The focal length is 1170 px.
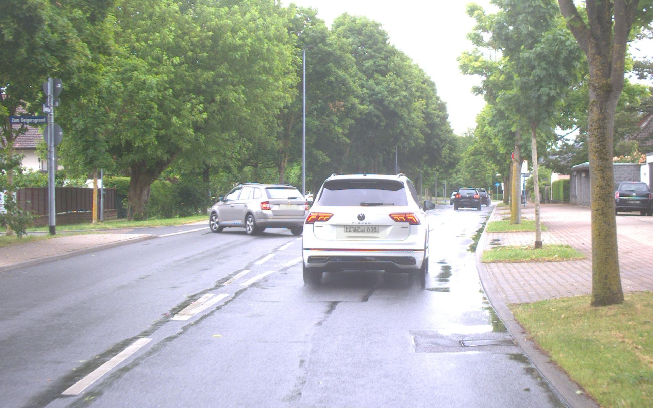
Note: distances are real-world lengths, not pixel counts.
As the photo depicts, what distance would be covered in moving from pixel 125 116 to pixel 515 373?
42321 mm

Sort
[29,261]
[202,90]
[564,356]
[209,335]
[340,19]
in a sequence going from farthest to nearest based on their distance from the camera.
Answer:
[340,19] > [202,90] > [29,261] > [209,335] > [564,356]

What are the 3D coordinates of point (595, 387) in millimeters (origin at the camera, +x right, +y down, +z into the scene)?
(1933, 1327, 8298)

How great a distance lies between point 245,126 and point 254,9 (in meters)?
6.26

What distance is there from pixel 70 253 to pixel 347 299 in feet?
26.7

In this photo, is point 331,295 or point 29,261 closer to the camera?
point 331,295

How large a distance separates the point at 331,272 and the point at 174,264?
497 centimetres

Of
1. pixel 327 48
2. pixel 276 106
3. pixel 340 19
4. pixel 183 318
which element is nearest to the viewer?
pixel 183 318

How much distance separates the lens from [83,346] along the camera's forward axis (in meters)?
10.4

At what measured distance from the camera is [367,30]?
74.3 meters

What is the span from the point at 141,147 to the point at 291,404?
47739mm

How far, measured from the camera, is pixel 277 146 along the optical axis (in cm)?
6521

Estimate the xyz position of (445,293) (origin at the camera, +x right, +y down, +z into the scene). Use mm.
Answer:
(1649, 1272, 15892)

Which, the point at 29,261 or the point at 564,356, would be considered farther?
the point at 29,261

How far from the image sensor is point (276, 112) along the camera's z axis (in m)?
60.2

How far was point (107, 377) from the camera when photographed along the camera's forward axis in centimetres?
884

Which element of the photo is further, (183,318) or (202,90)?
(202,90)

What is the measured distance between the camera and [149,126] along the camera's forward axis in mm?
44417

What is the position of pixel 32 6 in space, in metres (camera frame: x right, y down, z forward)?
(-4.95, -3.25, 19.78)

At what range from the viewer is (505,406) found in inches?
313

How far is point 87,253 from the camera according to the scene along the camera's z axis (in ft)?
76.1

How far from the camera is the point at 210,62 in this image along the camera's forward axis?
53.7 m

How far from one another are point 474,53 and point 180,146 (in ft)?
71.0
